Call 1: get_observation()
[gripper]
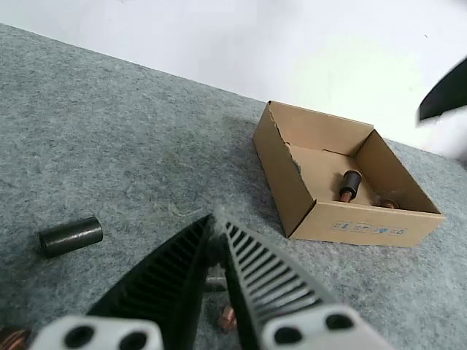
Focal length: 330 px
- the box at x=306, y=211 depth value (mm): 267
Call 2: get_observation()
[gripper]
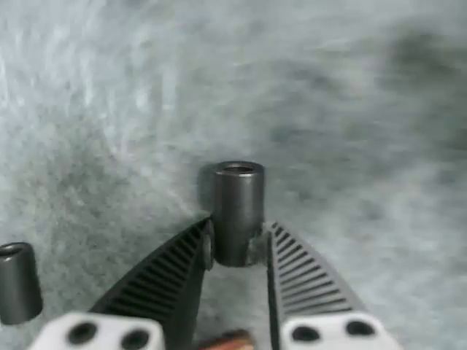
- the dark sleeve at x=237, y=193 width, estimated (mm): 19
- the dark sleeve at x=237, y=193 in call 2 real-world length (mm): 38
